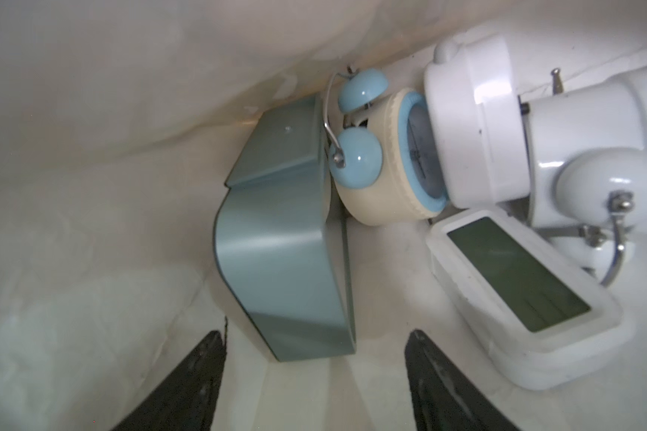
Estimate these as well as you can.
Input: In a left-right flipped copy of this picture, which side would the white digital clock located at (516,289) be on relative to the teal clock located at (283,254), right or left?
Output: Left.
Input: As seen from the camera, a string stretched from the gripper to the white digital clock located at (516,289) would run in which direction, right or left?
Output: Right.
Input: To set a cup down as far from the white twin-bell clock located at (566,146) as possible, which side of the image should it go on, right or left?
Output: Left.
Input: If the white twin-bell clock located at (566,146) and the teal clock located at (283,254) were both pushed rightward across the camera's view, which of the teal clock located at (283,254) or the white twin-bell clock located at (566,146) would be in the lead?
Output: The white twin-bell clock.
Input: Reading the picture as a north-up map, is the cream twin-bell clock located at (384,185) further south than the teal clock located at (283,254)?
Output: No.
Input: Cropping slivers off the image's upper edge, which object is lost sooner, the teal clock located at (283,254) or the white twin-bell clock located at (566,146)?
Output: The white twin-bell clock.
